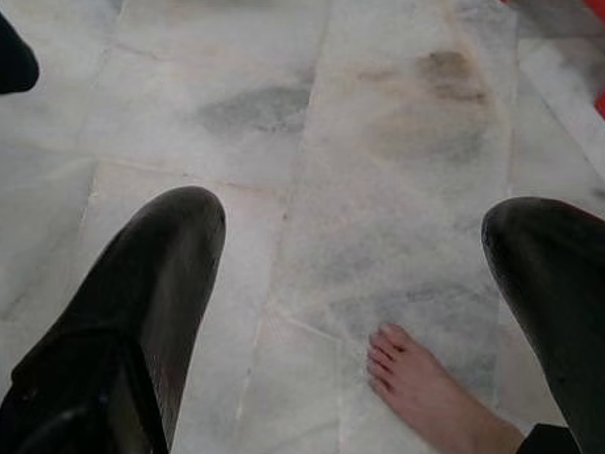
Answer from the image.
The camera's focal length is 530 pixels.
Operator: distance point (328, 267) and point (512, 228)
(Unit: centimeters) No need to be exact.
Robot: They're about 63 cm apart.
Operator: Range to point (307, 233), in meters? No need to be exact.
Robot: Depth: 0.73 m.
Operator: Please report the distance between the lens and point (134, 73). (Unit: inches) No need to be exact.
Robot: Estimated at 30 in.
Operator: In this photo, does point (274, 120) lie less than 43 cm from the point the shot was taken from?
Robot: no
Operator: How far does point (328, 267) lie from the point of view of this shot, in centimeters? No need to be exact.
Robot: It's 72 cm away.
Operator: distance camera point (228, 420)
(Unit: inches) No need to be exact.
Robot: About 25 in.
